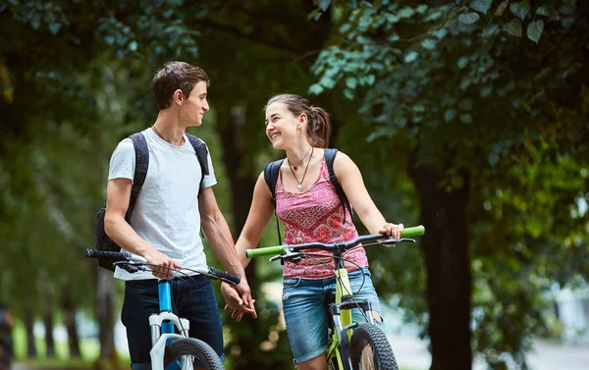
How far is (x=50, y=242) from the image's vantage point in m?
43.1

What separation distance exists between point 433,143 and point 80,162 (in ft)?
87.9

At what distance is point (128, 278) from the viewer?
28.3ft

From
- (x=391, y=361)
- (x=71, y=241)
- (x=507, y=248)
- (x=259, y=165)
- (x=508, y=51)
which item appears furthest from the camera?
(x=71, y=241)

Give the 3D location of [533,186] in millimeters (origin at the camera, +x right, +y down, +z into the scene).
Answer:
(2917, 24, 23875)

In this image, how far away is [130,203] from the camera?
8680mm

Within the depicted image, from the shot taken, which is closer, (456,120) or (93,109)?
(456,120)

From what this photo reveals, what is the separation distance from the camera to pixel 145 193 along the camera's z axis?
866 cm

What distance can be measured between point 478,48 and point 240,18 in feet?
29.7

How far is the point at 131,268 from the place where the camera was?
8.23 metres

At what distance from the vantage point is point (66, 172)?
1677 inches

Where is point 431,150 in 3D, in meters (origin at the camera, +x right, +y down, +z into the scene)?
(1.11, -0.28, 15.80)

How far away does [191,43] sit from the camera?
53.8 ft

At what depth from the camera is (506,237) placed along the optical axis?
2602 cm

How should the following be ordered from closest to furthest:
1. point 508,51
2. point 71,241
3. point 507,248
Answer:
point 508,51, point 507,248, point 71,241

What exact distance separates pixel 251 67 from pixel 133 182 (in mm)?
14840

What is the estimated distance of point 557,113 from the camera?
14.7 metres

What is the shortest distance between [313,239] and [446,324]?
1175 centimetres

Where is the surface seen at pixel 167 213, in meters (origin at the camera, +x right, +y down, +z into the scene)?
(-0.56, 0.13, 8.66)

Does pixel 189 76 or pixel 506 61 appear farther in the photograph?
pixel 506 61

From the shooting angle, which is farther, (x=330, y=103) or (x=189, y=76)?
(x=330, y=103)

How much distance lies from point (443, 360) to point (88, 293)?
31407 millimetres

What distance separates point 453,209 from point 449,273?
0.69 m
